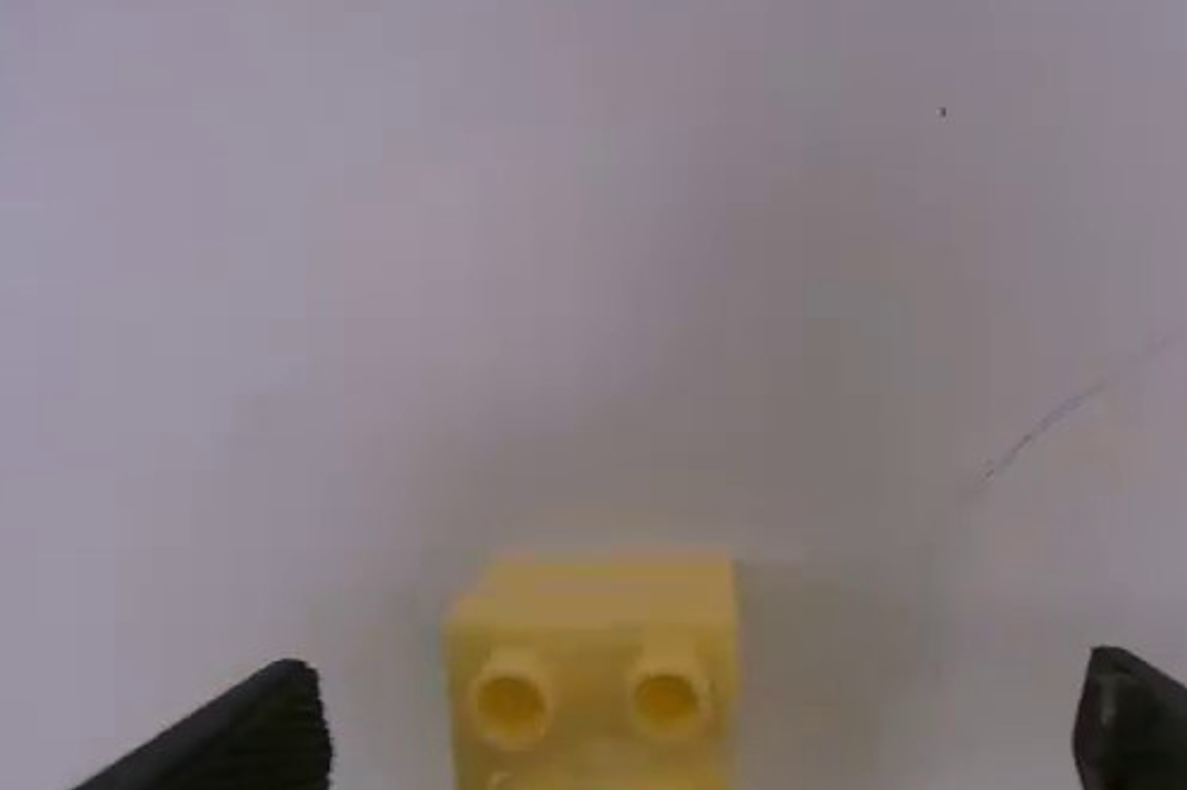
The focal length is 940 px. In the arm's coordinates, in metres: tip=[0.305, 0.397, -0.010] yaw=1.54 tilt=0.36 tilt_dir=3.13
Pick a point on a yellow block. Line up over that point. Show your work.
Yellow block: pixel (598, 726)
Spot straight below the gripper: (697, 709)
Error right in the image ≈ -0.009 m
Error up in the image ≈ 0.001 m
Image right, in the arm's axes = (cos(yaw), sin(yaw)) = (cos(1.54), sin(1.54)) = (0.031, 1.000)
Image up, in the arm's axes = (-sin(yaw), cos(yaw)) = (-1.000, 0.031)
Move = error right * image right + error up * image up = -0.009 * (0.031, 1.000) + 0.001 * (-1.000, 0.031) = (-0.001, -0.009) m
Goal = tip + move = (0.305, 0.397) + (-0.001, -0.009) = (0.304, 0.388) m
Distance to move = sqrt((-0.001)^2 + (-0.009)^2) = 0.009 m
Lined up before the move (within 0.02 m)? 0.009 < 0.02, so yes
